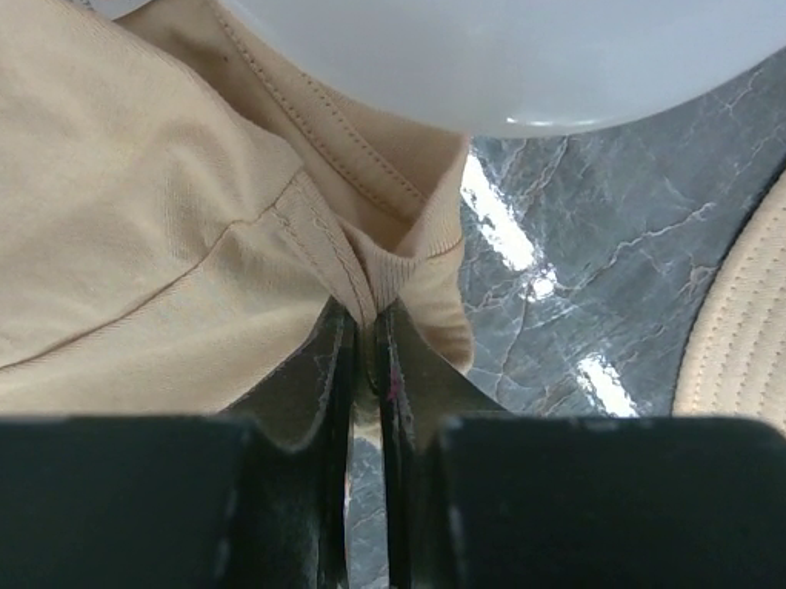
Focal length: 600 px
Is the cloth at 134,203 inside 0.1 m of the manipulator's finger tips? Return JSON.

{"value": true}

